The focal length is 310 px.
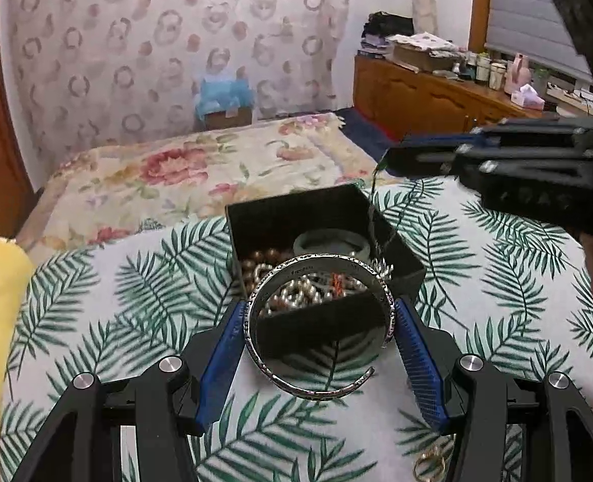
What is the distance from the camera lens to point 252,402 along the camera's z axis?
0.637 feet

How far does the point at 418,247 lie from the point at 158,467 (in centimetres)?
30.8

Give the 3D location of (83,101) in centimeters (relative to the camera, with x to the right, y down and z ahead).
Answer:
(-137.9, -85.1, 150.3)

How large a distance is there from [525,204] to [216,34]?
2083 millimetres

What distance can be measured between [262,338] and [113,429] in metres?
0.137

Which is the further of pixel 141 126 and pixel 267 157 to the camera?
pixel 141 126

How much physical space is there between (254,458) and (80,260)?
0.912 feet

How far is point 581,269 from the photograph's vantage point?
264 millimetres

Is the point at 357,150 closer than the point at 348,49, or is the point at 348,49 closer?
the point at 357,150

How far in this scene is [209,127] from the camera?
1.750 m

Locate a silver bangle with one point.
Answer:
(317, 326)

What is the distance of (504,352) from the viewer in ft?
0.680

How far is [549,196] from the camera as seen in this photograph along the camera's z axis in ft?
0.247

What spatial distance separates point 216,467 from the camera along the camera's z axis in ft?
0.514

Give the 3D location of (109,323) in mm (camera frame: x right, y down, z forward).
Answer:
(-170, 76, 239)

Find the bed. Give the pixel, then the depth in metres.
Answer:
[93,285], 0.270 metres

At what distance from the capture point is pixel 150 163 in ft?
3.605

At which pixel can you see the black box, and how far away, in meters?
[404,254], 0.234 meters

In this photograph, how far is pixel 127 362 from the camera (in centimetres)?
21.2

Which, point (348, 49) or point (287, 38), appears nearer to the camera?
point (287, 38)
